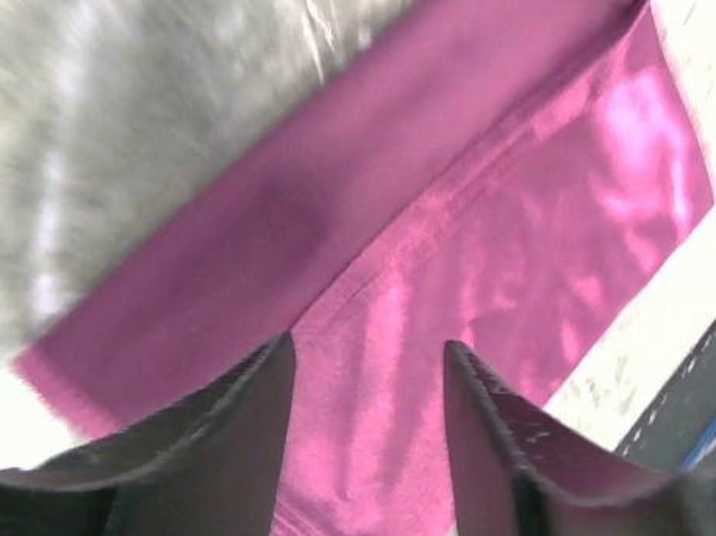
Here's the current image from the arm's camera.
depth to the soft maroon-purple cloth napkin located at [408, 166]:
8.3 in
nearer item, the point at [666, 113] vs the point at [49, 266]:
the point at [49, 266]
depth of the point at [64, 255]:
6.8 in
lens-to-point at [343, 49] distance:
7.6 in
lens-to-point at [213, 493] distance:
3.2 in
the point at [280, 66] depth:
7.3 in
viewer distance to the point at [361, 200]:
8.1 in
